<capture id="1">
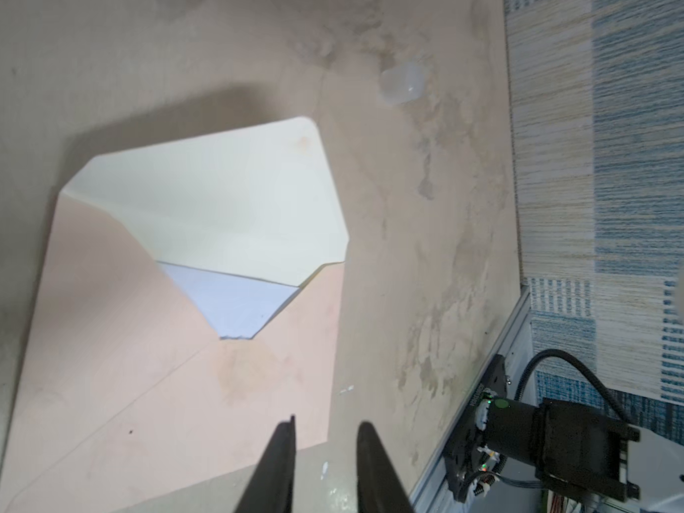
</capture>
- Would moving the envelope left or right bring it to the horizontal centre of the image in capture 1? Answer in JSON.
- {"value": "right"}
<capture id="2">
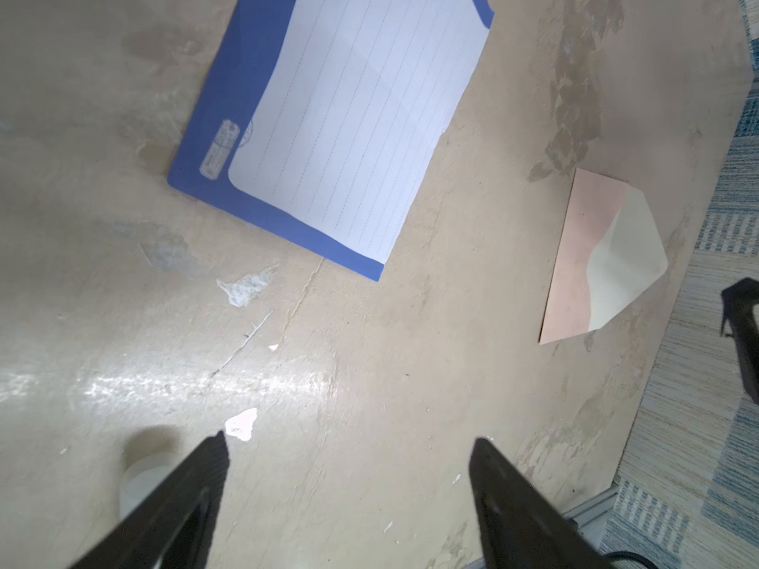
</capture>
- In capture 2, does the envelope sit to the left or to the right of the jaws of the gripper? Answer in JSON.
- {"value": "right"}
